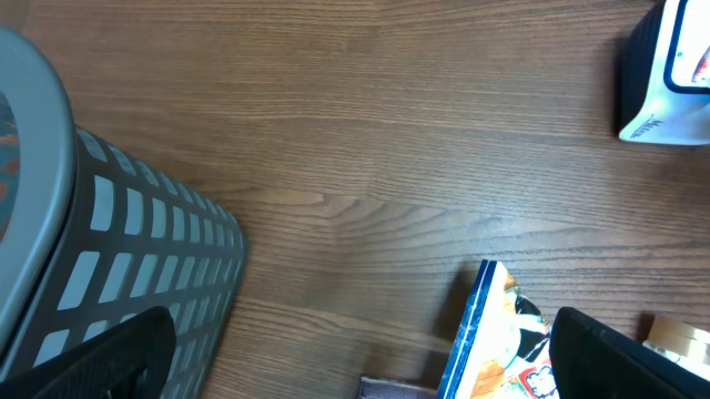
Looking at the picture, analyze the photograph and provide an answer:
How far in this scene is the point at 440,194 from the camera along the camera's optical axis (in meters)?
0.382

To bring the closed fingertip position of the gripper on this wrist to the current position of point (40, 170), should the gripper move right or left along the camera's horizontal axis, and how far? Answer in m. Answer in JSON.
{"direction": "left", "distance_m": 0.110}

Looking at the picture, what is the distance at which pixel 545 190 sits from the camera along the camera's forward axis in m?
0.367

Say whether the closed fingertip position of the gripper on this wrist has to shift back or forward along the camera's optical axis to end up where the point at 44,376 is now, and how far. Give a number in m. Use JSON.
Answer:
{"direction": "back", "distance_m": 0.036}

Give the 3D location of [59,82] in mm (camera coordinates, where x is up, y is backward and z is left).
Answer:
(45, -134, 112)

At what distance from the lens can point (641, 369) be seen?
2.49 inches

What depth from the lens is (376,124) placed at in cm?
40.8

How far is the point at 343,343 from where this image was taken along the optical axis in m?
0.369

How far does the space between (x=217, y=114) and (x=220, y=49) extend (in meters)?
0.090

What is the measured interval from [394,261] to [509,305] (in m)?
0.126

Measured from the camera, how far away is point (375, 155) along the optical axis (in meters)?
0.401

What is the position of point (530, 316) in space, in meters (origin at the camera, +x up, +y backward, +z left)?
(-0.089, -0.275, -0.134)

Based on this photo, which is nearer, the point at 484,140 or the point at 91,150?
the point at 91,150

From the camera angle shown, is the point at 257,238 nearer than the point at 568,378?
No

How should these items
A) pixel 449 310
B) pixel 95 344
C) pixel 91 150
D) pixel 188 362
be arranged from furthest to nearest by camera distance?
pixel 449 310, pixel 188 362, pixel 91 150, pixel 95 344

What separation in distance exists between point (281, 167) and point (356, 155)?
0.290ft

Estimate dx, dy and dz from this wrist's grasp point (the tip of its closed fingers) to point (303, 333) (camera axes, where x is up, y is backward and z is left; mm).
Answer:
(-105, -281, 54)

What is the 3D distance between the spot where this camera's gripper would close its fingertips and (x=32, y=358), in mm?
144

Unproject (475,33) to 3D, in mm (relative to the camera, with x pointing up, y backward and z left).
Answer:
(191, -410, -136)

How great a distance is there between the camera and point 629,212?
351 millimetres

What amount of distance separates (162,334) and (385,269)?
0.304m

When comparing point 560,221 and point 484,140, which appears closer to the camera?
point 560,221

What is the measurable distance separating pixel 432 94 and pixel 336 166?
0.440 feet

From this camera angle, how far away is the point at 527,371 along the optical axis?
26.8 centimetres

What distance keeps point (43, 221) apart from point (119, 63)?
1.507 feet

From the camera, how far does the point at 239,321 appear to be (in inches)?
15.33

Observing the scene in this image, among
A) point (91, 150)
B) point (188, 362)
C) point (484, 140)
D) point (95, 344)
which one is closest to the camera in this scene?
point (95, 344)
